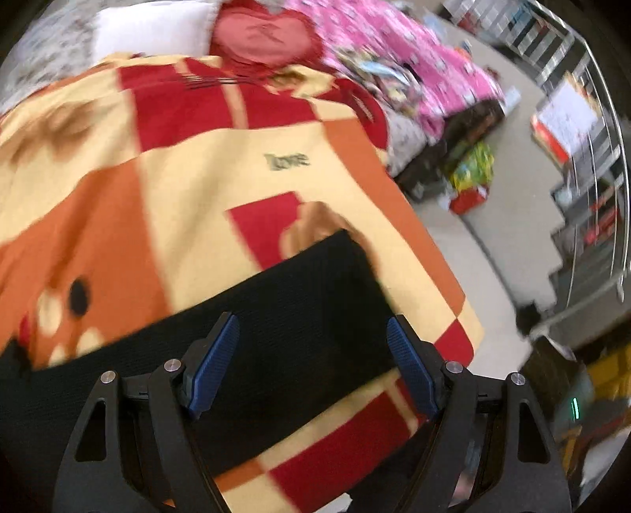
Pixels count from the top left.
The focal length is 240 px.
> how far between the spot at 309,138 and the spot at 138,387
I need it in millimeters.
343 millimeters
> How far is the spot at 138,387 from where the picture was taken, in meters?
0.059 meters
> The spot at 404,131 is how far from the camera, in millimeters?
648 millimeters
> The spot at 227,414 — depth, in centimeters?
13.4 centimeters
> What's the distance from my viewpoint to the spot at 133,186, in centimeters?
18.2 centimeters
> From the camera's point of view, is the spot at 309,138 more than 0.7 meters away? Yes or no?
no
